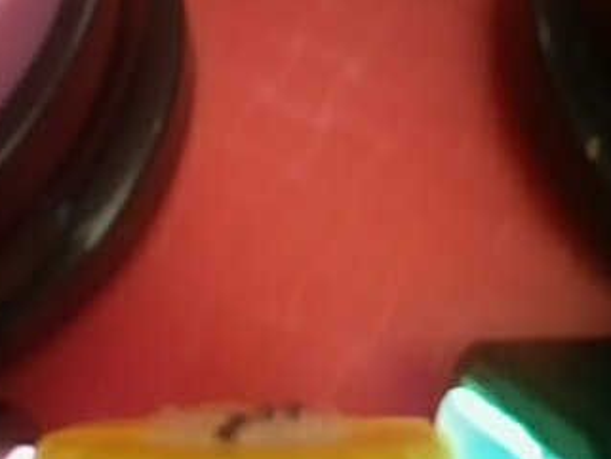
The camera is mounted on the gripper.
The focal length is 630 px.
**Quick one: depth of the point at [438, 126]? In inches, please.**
Depth: 3in.

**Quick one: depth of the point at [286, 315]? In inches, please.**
Depth: 3in.

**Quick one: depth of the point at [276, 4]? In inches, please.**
Depth: 3in.

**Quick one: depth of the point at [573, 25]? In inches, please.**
Depth: 3in.

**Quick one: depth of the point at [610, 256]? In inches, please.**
Depth: 3in.

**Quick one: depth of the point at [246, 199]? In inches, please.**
Depth: 3in.

